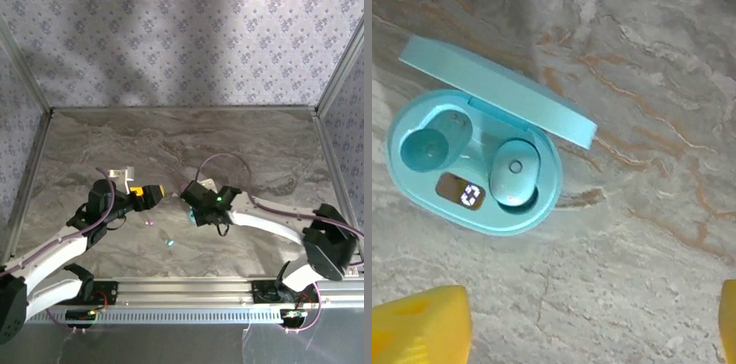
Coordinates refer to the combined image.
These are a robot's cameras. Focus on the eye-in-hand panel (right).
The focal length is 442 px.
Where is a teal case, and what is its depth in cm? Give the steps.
Location: (409, 166)
Edges: (405, 107), (560, 185)
Span in the image = sqrt((560 - 405)**2 + (185 - 107)**2) = 174 px
Physical span ~ 5.7 cm
Distance from the camera = focal length * physical span / span in the image = 442 * 5.7 / 174 = 14.5 cm
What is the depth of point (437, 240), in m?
0.162
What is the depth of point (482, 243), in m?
0.164
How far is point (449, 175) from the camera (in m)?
0.143
